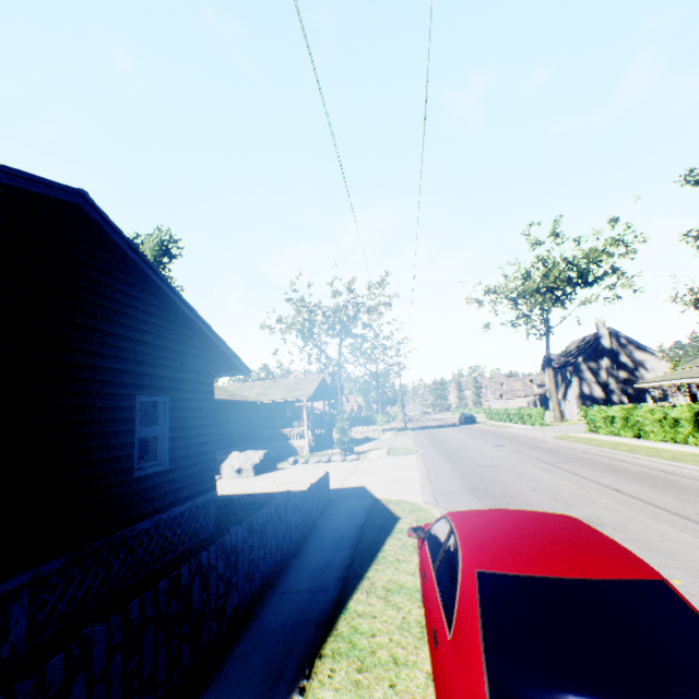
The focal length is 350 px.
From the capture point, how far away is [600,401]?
45.3 m

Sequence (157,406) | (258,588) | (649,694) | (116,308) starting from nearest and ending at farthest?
(649,694) < (258,588) < (116,308) < (157,406)

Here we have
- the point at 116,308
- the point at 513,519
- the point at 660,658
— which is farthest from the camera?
the point at 116,308

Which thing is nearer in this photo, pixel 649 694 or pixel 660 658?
pixel 649 694

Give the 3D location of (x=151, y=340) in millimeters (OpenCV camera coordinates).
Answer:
(-4393, -206, 7746)

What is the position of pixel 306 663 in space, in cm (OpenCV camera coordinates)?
(-49, 356, 397)

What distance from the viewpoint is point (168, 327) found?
8.40 meters

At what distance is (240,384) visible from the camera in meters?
34.4

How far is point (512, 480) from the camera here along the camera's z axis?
12570 millimetres

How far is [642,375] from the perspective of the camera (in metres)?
45.1

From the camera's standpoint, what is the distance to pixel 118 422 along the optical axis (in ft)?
21.7

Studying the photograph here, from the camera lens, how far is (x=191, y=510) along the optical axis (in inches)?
341

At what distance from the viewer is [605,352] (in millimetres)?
45656

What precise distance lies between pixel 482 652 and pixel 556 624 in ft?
1.64

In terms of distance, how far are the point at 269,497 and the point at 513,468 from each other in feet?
33.3

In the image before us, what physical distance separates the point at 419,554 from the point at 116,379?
6136 mm

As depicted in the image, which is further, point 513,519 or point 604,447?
point 604,447

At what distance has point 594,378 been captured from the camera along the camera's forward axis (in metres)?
45.9

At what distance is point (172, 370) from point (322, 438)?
974 inches

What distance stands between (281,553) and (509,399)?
74.1 metres

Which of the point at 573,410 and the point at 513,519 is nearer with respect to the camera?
the point at 513,519

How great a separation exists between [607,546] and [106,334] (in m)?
7.85

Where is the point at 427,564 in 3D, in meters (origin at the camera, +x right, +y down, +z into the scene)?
(0.86, 2.37, 3.87)
